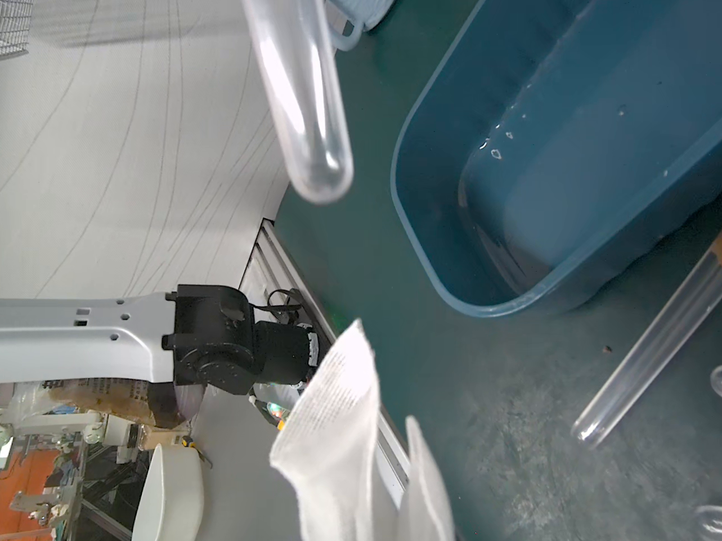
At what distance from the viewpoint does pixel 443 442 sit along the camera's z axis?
26.3cm

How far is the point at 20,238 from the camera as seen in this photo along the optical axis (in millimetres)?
531

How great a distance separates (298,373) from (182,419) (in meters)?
0.424

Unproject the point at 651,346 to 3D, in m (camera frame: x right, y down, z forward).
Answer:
(0.141, 0.035, 0.177)

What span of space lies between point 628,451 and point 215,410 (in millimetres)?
639

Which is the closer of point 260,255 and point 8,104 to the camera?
point 8,104

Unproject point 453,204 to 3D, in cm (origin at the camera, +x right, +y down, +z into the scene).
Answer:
(7.0, -4.5, 28.2)

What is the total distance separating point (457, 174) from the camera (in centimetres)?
28.8

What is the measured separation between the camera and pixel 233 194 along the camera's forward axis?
2.030 ft

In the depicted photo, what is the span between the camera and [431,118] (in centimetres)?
26.4

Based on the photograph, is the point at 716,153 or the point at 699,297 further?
the point at 699,297

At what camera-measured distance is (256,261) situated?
25.69 inches

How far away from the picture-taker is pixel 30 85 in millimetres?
475

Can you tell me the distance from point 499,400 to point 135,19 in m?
0.576

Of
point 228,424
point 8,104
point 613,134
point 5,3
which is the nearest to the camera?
point 613,134

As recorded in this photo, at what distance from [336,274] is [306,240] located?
3.91 inches

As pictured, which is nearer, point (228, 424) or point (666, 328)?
point (666, 328)

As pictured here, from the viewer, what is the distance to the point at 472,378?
255mm

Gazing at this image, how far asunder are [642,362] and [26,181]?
0.675 metres

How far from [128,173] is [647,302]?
2.011ft

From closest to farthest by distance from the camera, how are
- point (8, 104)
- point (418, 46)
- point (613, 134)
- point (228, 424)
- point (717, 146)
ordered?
point (717, 146) → point (613, 134) → point (418, 46) → point (8, 104) → point (228, 424)

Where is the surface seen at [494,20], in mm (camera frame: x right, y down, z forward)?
(83, -143, 237)

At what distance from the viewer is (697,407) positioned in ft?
0.522
